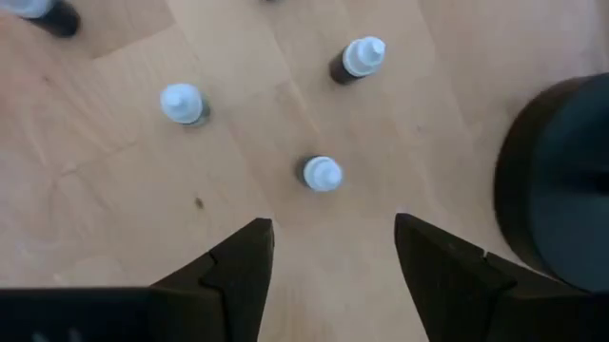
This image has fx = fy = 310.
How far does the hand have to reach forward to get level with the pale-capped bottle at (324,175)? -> 4.2 cm
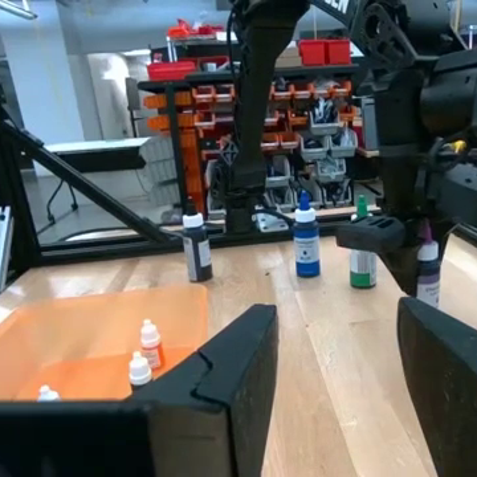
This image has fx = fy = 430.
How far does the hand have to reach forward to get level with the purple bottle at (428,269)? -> 29.3 cm
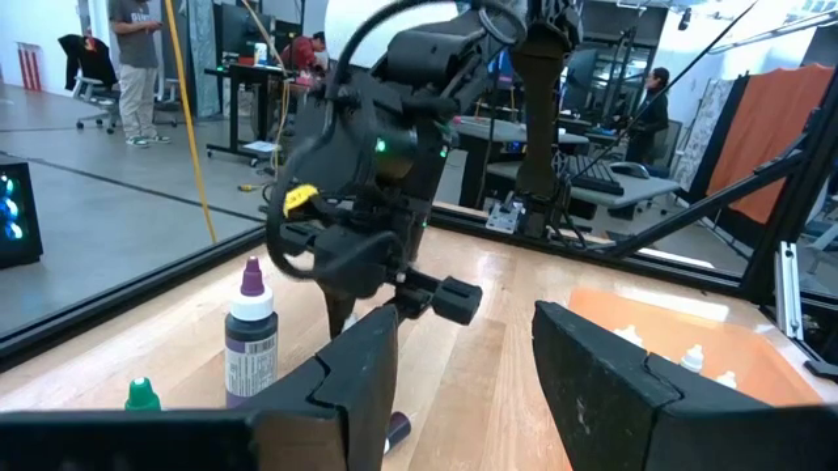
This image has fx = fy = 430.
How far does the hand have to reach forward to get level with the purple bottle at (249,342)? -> 14.2 cm
